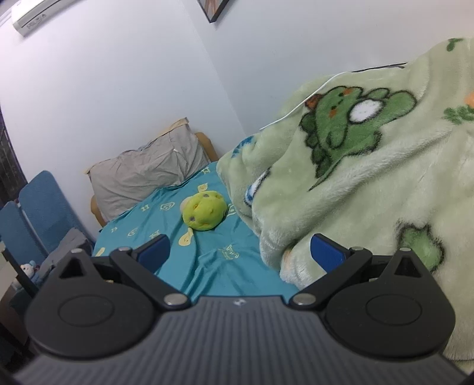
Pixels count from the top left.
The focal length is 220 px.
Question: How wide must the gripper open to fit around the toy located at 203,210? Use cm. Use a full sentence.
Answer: The breadth of the toy located at 203,210 is about 13.5 centimeters.

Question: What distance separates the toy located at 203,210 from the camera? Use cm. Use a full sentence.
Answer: The range from the camera to the toy located at 203,210 is 60.9 centimeters.

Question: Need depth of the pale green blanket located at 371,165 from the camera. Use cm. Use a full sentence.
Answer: The range from the camera to the pale green blanket located at 371,165 is 16.3 centimeters.

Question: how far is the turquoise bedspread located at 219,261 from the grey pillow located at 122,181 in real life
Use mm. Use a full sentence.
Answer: In the real scene, the grey pillow located at 122,181 and the turquoise bedspread located at 219,261 are separated by 813 millimeters, point to point.

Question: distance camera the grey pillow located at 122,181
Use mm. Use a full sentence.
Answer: In this image, the depth of the grey pillow located at 122,181 is roughly 1022 millimeters.

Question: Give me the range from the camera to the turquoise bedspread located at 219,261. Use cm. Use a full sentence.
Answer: Measured from the camera, the turquoise bedspread located at 219,261 is 47.0 centimeters away.

